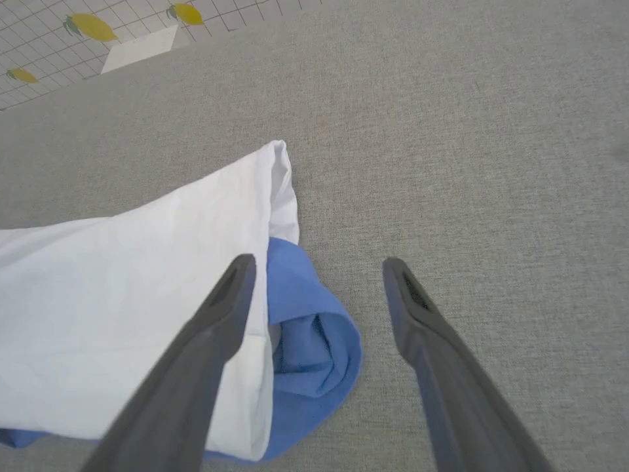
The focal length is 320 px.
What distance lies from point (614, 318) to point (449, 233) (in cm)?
7.8

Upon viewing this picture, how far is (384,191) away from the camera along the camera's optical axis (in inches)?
7.51

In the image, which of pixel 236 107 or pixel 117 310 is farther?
pixel 236 107

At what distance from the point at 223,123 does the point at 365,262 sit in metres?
0.163

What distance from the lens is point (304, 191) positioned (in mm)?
205

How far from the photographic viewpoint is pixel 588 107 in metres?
0.182

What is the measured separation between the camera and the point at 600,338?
0.139 m

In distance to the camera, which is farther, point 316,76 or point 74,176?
point 74,176

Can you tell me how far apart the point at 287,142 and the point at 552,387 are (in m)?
0.199

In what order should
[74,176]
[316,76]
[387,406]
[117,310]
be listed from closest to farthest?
[387,406] < [117,310] < [316,76] < [74,176]

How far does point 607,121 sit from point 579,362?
0.438 feet

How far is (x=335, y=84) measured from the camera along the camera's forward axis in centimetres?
23.8

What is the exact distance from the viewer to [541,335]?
14.5 cm

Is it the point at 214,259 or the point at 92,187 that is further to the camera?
the point at 92,187

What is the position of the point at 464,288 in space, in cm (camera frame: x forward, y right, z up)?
(16.1, 7.4, -2.6)

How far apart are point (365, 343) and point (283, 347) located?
4.1 centimetres

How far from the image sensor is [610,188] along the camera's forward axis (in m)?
0.161

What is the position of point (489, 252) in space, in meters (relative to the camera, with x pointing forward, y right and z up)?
(0.164, 0.089, -0.008)

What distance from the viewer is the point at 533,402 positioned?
0.138m

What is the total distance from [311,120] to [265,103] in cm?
4.8

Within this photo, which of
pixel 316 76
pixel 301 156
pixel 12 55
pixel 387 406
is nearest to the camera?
pixel 387 406

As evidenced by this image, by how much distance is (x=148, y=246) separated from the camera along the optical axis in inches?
7.42

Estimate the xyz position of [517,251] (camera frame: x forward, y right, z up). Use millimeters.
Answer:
(161, 101, -8)
